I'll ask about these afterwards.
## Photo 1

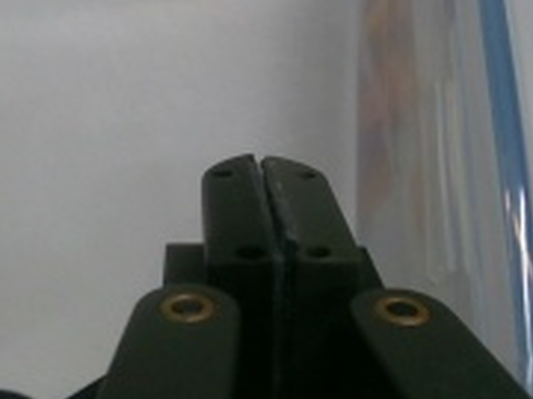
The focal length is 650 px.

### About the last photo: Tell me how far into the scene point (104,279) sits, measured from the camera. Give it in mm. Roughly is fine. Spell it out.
one hundred eighty-six millimetres

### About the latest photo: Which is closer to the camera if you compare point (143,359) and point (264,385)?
point (143,359)

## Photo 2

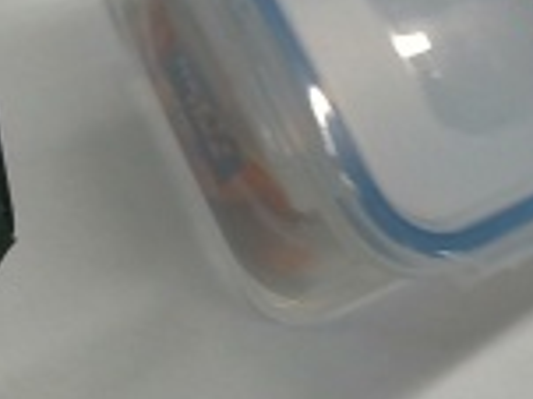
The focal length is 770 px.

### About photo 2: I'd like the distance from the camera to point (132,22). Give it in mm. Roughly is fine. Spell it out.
two hundred millimetres

